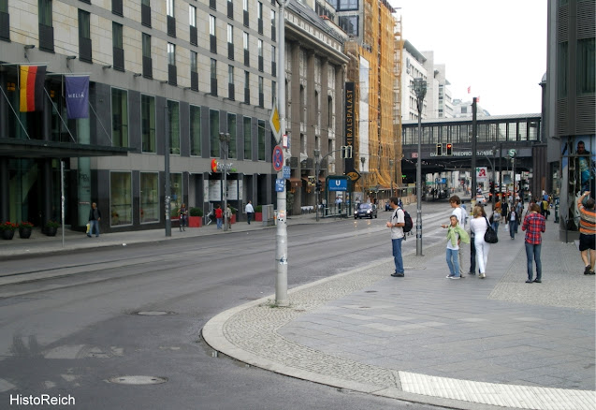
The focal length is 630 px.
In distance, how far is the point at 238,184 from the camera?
53500 millimetres

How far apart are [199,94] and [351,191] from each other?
85.4ft

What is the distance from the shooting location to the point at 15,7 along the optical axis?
95.9 feet

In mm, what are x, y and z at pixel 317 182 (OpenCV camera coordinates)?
(1767, -2062, 56312)

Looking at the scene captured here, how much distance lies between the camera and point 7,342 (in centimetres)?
850

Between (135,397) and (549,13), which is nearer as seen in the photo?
(135,397)

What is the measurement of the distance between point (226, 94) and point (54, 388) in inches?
1791

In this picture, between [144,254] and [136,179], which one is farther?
[136,179]

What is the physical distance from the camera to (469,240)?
674 inches

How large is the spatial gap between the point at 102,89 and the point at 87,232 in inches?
334

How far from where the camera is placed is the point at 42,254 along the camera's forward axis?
2372 cm

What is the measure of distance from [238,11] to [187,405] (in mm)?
49273

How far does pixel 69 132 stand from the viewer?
3175 centimetres

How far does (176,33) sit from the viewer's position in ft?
141

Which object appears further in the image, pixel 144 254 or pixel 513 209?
pixel 513 209

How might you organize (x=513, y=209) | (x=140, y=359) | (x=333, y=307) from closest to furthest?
(x=140, y=359) → (x=333, y=307) → (x=513, y=209)

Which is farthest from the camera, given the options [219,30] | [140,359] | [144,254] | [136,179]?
[219,30]

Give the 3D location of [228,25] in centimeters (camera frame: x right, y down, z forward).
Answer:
(-559, -1446, 5053)

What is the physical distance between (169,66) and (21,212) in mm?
15187

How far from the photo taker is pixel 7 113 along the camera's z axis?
30.5 metres

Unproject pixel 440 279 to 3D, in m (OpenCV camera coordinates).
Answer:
(3.47, 1.82, 15.28)

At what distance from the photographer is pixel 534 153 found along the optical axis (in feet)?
216

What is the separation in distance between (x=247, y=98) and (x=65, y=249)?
103 feet
